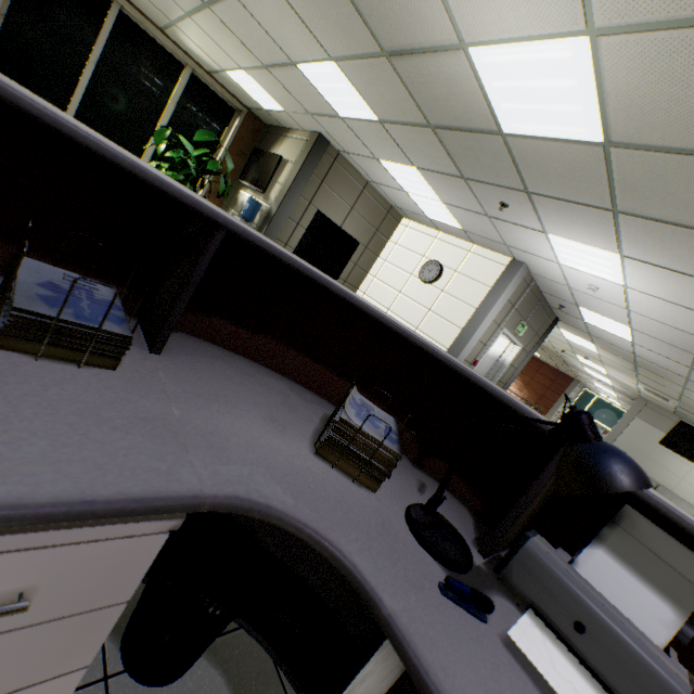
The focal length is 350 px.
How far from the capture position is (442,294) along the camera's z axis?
7656 millimetres

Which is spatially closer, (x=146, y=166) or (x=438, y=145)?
(x=146, y=166)

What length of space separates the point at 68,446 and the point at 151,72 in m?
9.41

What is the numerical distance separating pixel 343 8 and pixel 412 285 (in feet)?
18.1

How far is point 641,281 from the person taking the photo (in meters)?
4.62

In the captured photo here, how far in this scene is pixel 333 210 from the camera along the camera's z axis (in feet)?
25.5

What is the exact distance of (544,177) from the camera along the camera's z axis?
12.4 ft

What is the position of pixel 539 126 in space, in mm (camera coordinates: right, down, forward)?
(1732, -1986, 3123)

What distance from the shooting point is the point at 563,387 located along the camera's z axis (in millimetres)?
19078

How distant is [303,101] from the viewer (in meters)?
5.83

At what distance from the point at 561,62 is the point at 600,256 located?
3.03 metres

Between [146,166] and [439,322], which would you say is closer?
[146,166]

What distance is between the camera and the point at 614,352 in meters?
8.88

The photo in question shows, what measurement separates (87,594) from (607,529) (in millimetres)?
1228

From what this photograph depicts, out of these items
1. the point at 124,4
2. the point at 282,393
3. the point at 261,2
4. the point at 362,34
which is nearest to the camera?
the point at 282,393

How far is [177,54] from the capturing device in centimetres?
716

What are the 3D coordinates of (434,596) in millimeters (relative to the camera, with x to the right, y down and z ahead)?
(185, 530, 736)

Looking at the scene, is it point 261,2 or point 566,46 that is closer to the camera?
point 566,46

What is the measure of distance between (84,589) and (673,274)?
18.4ft

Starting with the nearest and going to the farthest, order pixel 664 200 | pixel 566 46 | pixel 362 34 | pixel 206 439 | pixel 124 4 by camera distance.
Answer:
pixel 206 439 → pixel 566 46 → pixel 664 200 → pixel 362 34 → pixel 124 4

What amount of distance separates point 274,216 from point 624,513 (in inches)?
283

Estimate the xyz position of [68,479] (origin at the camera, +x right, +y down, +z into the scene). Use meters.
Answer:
(-0.41, 0.19, 0.51)

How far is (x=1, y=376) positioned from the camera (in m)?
0.60
